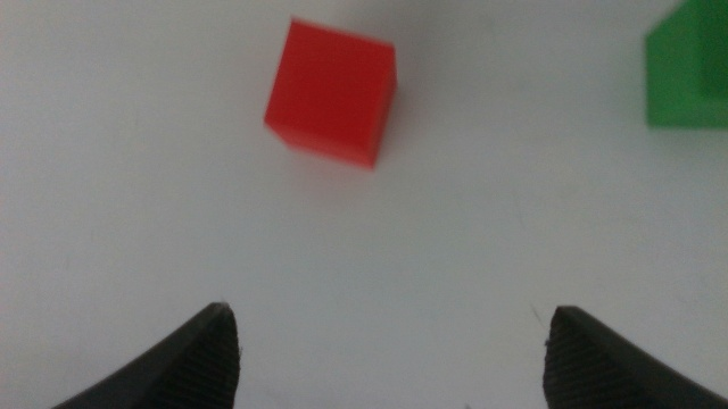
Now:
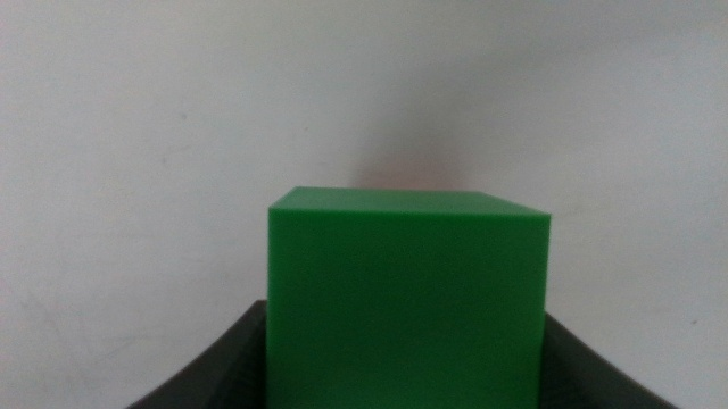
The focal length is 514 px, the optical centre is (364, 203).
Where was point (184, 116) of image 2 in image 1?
[89, 242]
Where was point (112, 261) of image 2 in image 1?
[6, 322]
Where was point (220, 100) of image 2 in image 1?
[117, 239]
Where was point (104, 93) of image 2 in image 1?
[42, 207]
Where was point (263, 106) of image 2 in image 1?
[144, 254]
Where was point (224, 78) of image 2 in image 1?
[125, 226]
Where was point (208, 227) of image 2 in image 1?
[78, 323]
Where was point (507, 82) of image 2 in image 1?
[316, 294]
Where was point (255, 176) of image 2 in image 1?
[122, 300]
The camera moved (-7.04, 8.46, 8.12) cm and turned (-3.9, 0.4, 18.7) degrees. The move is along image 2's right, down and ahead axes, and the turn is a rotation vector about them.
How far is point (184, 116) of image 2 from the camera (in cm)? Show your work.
In image 1: (89, 242)
Lens distortion: small
Without the rotation = (89, 242) rotated by (3.9, -0.4, -18.7) degrees = (108, 294)
Disparity in y = 294 - 116 = 178 px
Pixels from centre = 294 - 203 = 91 px
Depth = (focal length · move down - pixels from centre · move ahead) / disparity = (514 · 8.46 - 91 · 8.12) / 178 = (4348.44 - 738.92) / 178 = 3609.52 / 178 = 20.3 cm
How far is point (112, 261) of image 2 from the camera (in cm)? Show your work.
In image 1: (6, 322)
Lens distortion: small
Without the rotation = (6, 322) rotated by (3.9, -0.4, -18.7) degrees = (59, 393)
Disparity in y = 393 - 261 = 132 px
Pixels from centre = 393 - 203 = 190 px
Depth = (focal length · move down - pixels from centre · move ahead) / disparity = (514 · 8.46 - 190 · 8.12) / 132 = (4348.44 - 1542.8) / 132 = 2805.64 / 132 = 21.3 cm
